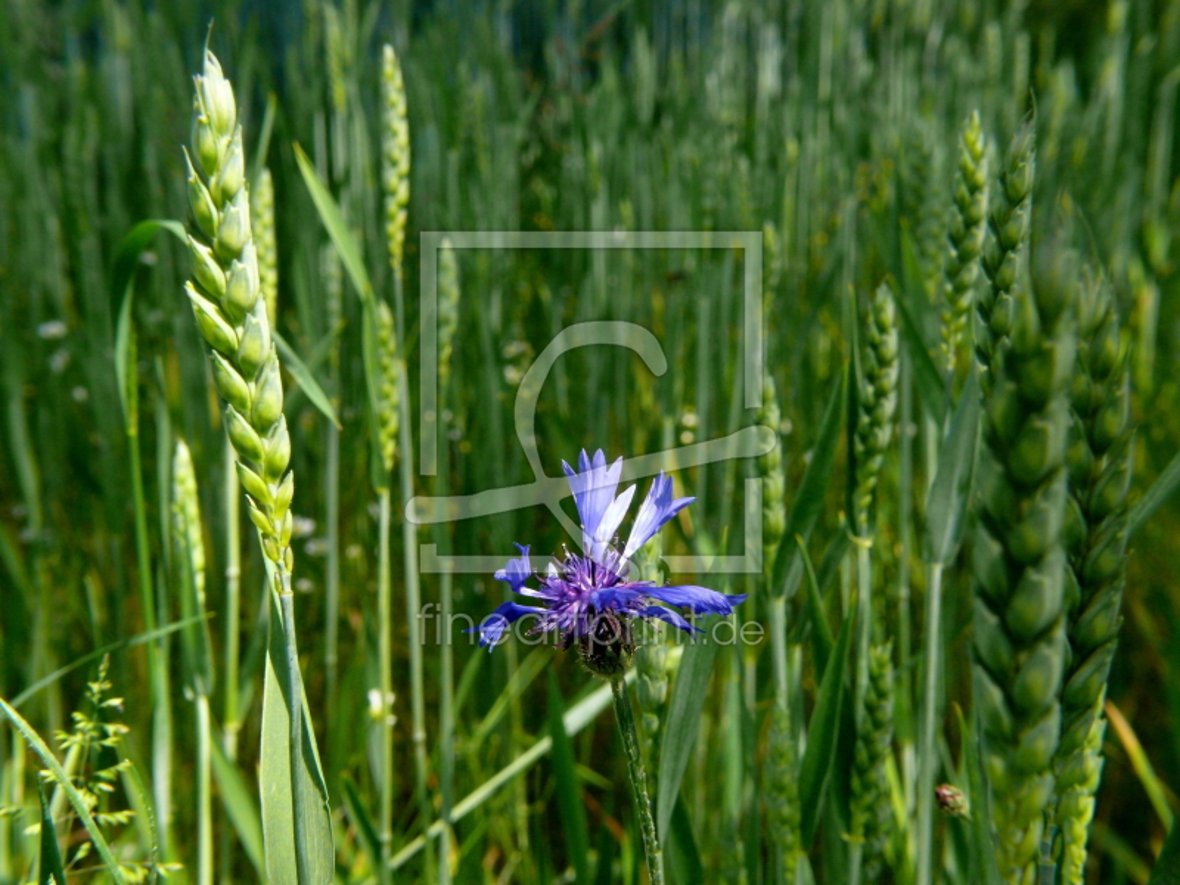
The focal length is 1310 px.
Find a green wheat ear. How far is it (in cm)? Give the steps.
Location: (238, 313)
Opposite edges: (207, 52), (282, 587)
Size in the image = sqrt((282 - 207)^2 + (587 - 52)^2) = 540 px
Physical size ≈ 8.8 cm
Depth = focal length * physical size / size in the image = 1310 * 8.8 / 540 = 21.3 cm
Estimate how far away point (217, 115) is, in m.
0.21
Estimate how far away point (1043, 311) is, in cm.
17.4
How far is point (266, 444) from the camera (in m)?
0.22
